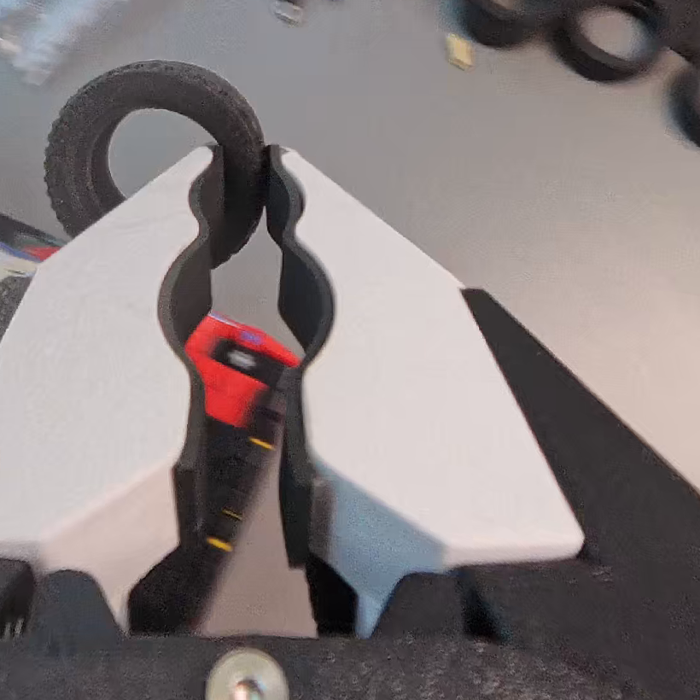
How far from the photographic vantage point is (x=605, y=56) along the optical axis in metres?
0.271

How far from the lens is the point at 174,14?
28.7 cm

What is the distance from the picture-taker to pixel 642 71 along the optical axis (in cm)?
27.5

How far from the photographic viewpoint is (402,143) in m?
0.282

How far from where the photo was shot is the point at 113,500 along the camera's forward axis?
0.068m
